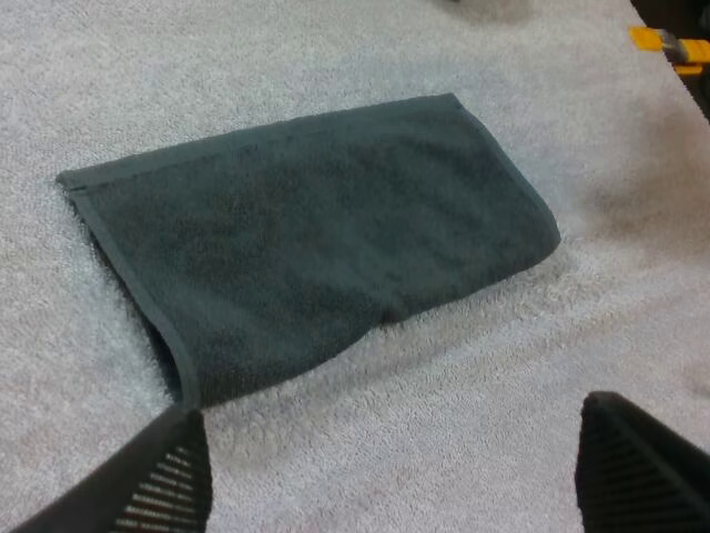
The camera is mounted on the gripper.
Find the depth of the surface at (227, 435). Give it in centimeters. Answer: 34.3cm or so.
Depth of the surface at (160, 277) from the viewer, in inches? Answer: 14.1in.
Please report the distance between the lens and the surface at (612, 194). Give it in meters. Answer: 0.548m, roughly.
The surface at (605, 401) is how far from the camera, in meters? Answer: 0.095m or so.
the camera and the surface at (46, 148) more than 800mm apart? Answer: Nope
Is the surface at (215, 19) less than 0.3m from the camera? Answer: Nope
